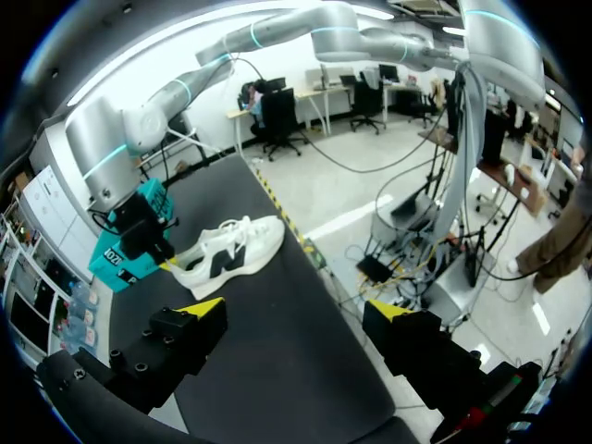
### What's the distance to pixel (153, 152) from the camera position in centimetres? Number only.
213

### Give an estimate of the distance between pixel (251, 202) and pixel (272, 261). (Unit: centimetres) Number only.
27

### How far is pixel (402, 288) from me, looking through this camera in centimetres? Number only.
92

### distance camera pixel (312, 68)
(Unit: centimetres) Number only.
261

### Can you tell if pixel (272, 261) is closer to the camera than pixel (251, 202)?
yep

### Determine whether pixel (375, 170) is positioned at a distance of less than 83 cm from the camera.
nope

